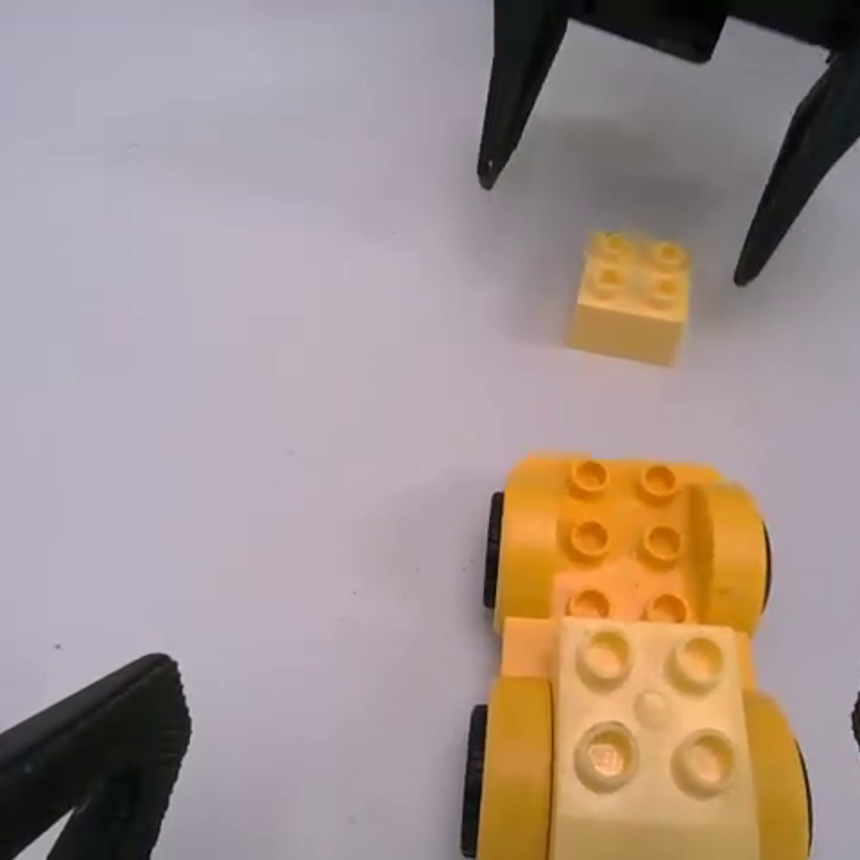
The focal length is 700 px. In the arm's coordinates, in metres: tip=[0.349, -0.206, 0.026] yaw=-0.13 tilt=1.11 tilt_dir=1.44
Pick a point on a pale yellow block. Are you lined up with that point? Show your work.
Pale yellow block: pixel (653, 816)
Spot straight below the gripper: (525, 750)
Offset right in the image ≈ 0.021 m
Offset up in the image ≈ -0.011 m
Image right, in the arm's axes = (cos(yaw), sin(yaw)) = (cos(-0.13), sin(-0.13)) = (0.992, -0.130)
Image up, in the arm's axes = (-sin(yaw), cos(yaw)) = (0.130, 0.992)
Move = offset right × image right + offset up × image up = 0.021 × (0.992, -0.130) + (-0.011) × (0.130, 0.992) = (0.019, -0.014) m
Target = tip + move = (0.349, -0.206) + (0.019, -0.014) = (0.368, -0.220) m
Length of the move = √(0.019² + (-0.014)²) = 0.024 m
Lined up (within 0.02 m)? 0.024 ≥ 0.02, so no
